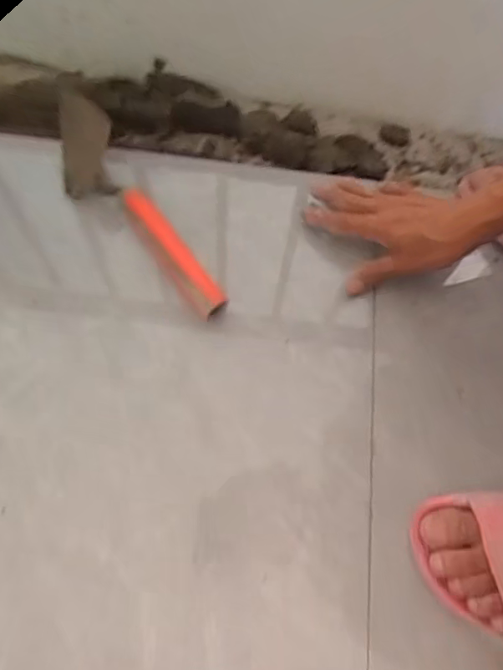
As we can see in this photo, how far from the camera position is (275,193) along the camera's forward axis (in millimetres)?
536

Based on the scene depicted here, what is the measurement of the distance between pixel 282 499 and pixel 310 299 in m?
0.194

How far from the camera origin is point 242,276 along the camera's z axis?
53.0cm

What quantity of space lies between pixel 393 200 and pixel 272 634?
0.389 meters

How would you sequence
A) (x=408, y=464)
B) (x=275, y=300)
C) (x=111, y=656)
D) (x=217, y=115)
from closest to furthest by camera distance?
(x=111, y=656) → (x=408, y=464) → (x=275, y=300) → (x=217, y=115)

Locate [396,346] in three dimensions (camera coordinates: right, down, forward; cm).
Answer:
(14.0, 1.1, 50.6)

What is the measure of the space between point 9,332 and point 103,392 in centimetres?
11.6

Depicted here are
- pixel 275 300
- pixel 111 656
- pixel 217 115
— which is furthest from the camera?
pixel 217 115

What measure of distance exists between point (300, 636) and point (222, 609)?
0.063 metres

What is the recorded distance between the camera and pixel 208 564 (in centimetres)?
41.7

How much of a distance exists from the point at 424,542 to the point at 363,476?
0.227 feet

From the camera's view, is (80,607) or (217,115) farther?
(217,115)

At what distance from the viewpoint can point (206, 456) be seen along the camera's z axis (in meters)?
0.445

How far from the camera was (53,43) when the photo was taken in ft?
2.277

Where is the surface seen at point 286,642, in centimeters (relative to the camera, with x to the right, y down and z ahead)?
(2.6, 23.5, 39.9)

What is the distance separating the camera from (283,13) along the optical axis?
62.2cm

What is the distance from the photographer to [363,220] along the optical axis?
500 millimetres

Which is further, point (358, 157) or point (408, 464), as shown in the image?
point (358, 157)

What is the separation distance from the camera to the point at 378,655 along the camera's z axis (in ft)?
1.300

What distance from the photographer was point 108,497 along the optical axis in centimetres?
42.8

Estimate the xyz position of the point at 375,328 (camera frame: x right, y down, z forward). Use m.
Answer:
(0.122, -0.006, 0.513)

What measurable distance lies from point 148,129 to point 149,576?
1.642 feet
